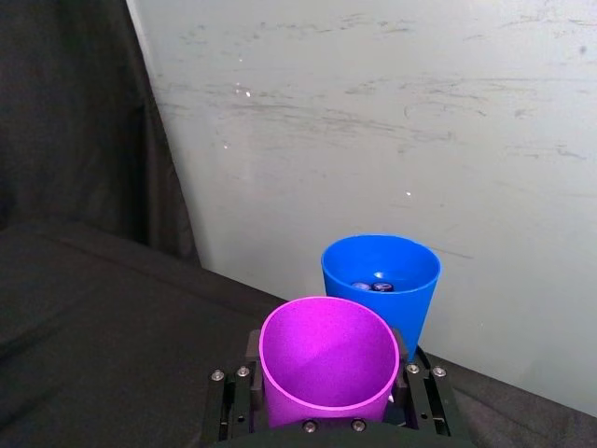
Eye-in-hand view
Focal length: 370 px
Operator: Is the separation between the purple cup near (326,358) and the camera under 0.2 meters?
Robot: Yep
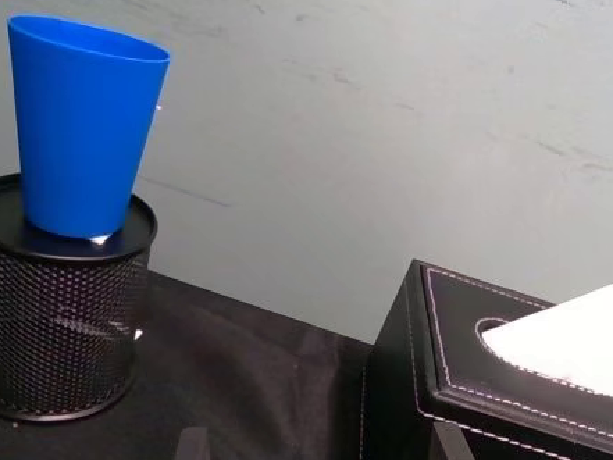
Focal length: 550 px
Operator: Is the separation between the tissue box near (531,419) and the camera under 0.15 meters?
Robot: Nope
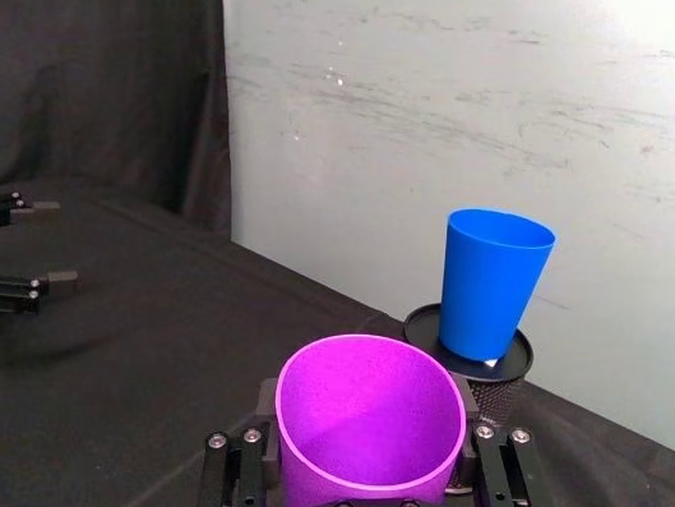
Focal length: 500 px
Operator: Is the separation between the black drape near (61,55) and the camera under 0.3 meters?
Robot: Nope
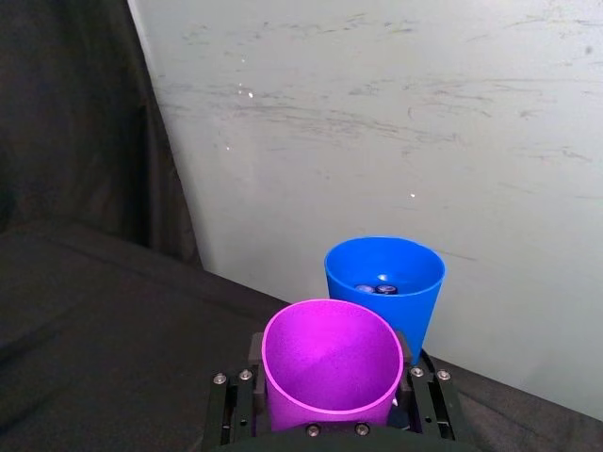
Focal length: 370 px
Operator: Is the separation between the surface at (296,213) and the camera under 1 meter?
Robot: Yep
